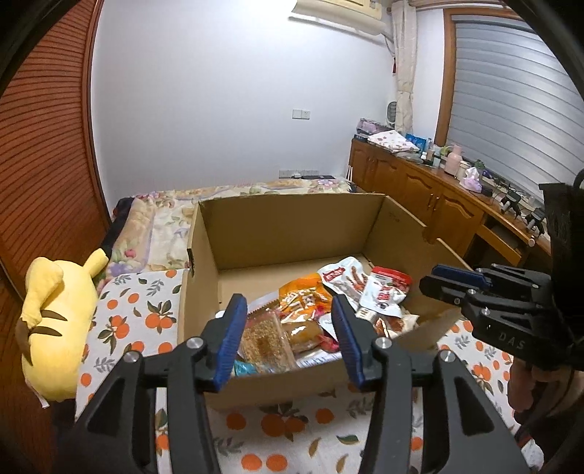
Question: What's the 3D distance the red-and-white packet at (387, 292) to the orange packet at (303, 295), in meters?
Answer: about 0.122 m

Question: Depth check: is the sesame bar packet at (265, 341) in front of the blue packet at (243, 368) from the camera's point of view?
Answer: no

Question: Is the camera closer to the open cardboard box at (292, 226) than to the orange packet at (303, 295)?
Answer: no

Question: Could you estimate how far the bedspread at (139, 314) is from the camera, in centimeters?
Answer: about 26.1 cm

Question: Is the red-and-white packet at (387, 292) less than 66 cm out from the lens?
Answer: yes

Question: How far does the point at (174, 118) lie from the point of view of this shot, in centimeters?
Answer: about 149.9 cm

